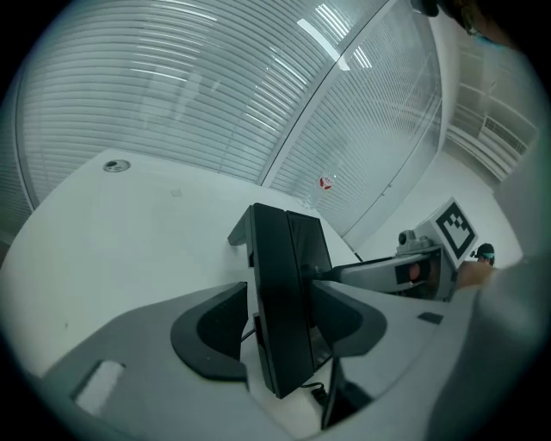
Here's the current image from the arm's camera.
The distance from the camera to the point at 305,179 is 23 in.
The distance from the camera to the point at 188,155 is 13 in.
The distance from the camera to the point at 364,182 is 30 in.
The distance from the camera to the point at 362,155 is 23 in.
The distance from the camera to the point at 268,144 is 16 in.
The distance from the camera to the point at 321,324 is 3 in.
